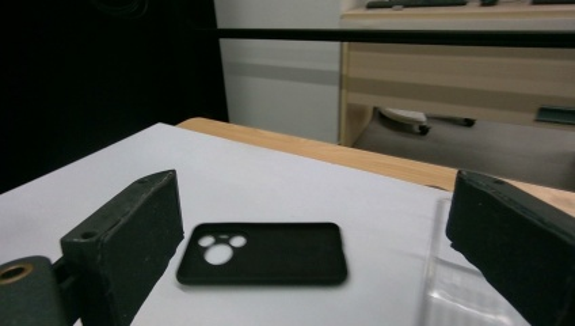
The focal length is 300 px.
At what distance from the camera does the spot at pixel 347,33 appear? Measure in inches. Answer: 41.0 inches
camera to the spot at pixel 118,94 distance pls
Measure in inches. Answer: 53.0 inches
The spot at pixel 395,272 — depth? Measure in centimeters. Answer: 27.9 centimeters
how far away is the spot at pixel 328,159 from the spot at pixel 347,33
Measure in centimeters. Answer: 71.8 centimeters
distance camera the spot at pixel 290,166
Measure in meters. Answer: 0.456 meters
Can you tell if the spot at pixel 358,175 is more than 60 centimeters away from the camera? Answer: no
